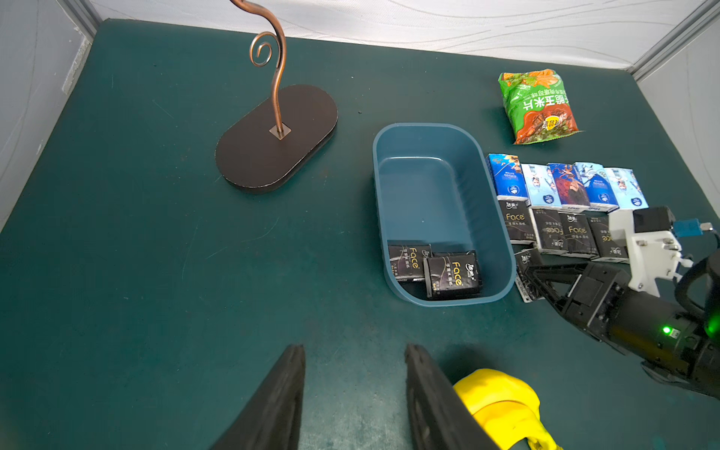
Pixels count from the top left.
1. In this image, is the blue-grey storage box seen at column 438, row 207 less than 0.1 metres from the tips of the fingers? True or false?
False.
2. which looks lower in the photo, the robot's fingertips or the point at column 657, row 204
The robot's fingertips.
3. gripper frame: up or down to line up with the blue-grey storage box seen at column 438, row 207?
Down.
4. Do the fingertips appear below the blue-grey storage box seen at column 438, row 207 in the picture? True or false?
True.
